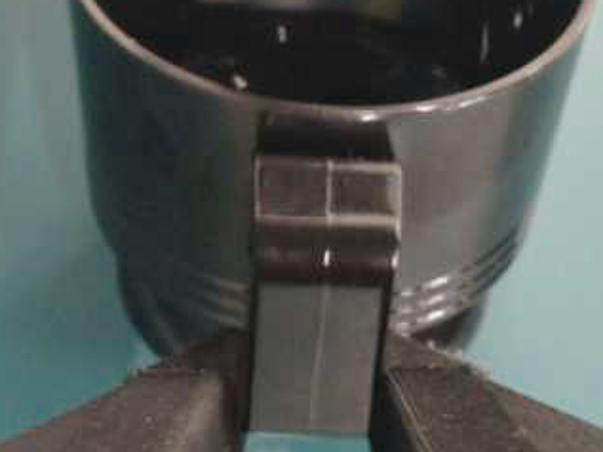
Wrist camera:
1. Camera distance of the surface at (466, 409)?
approx. 107 mm
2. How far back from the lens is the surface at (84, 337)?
approx. 222 mm
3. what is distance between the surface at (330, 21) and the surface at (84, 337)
approx. 73 mm
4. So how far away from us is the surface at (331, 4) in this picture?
approx. 203 mm
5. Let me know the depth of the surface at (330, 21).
approx. 204 mm
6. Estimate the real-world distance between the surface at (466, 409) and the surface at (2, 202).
approx. 145 mm
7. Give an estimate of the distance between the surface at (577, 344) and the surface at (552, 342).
approx. 5 mm
